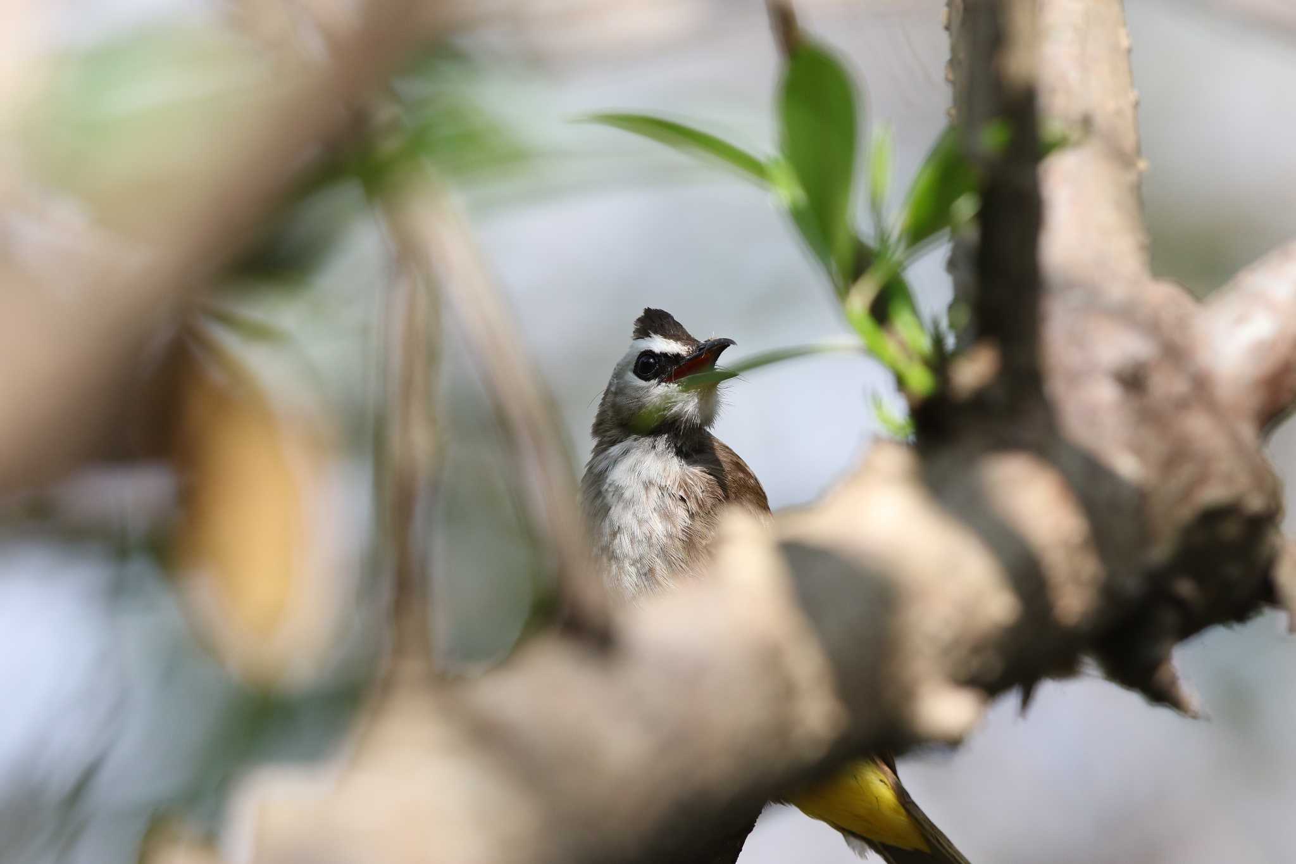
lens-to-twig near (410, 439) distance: 444 millimetres.
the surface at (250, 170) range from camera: 363 millimetres.
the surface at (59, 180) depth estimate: 460 millimetres.
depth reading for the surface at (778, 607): 496 millimetres.
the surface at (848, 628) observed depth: 504 millimetres.
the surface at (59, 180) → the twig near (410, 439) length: 120 millimetres.
